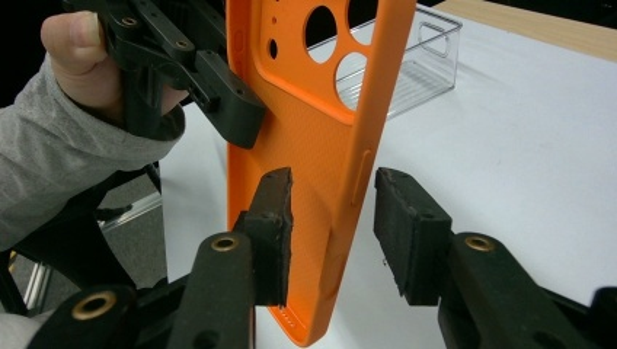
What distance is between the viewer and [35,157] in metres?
0.238

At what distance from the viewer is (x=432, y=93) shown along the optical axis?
14.49 inches

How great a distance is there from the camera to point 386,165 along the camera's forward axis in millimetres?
314

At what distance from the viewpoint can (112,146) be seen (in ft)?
0.753

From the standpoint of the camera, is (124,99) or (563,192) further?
(563,192)

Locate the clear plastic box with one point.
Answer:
[408, 66]

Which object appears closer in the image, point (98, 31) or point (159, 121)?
point (98, 31)

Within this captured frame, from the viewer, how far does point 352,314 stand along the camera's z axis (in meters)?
0.222

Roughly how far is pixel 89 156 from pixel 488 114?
1.212ft

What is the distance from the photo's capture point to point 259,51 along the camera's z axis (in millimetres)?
124

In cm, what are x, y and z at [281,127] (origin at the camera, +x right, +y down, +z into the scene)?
(-1.0, -1.8, 12.3)

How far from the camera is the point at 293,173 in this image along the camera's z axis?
124 millimetres

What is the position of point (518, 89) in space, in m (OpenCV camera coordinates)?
(0.227, -0.091, 0.337)

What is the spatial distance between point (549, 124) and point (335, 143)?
0.293 m

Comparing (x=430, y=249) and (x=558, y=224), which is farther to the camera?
(x=558, y=224)

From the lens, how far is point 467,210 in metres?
0.254

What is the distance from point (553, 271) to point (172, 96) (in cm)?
28.2

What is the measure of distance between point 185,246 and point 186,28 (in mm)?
210
